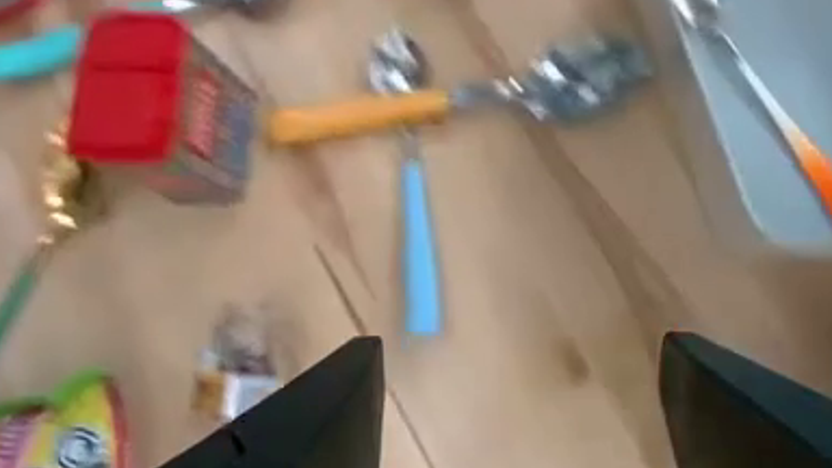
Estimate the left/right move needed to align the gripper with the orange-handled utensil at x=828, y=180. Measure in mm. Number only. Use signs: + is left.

-153

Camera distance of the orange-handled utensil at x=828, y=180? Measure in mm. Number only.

324

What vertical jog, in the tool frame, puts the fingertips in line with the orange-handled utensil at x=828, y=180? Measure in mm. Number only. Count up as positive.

-26

